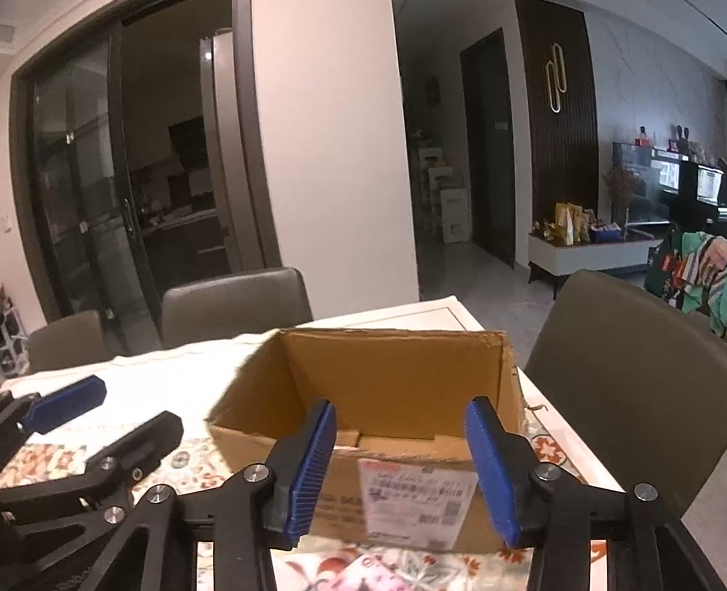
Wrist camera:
Q: Ranking the spot at pixel x=604, y=95 and the spot at pixel x=303, y=168 by distance from the camera, which comes out farther? Answer in a sentence.
A: The spot at pixel x=604, y=95 is the farther one.
Q: Which one is farther, camera-wise: the spot at pixel x=503, y=489 or the spot at pixel x=173, y=146? Tell me briefly.
A: The spot at pixel x=173, y=146, by depth.
Q: How far does the spot at pixel x=268, y=225 lie from the point of view of this shot? Tell me briefly.
A: Roughly 1.42 m from the viewpoint.
Q: Not the pixel distance, the real one: how far is the spot at pixel x=267, y=200 from the spot at pixel x=604, y=95? Answer in a sentence.
A: They're about 2.65 m apart.
Q: Depth of the spot at pixel x=201, y=213 minus depth of the spot at pixel x=267, y=200? Tell me briefly.
A: Roughly 1.82 m farther from the camera.
Q: How far is it from the spot at pixel x=268, y=225 over to the spot at pixel x=303, y=168? Tell me briefly.
A: About 0.29 m.
Q: Estimate how far the spot at pixel x=201, y=213 lies from the spot at pixel x=503, y=489 in the physical scene. Tell me briefly.
A: Around 3.66 m.
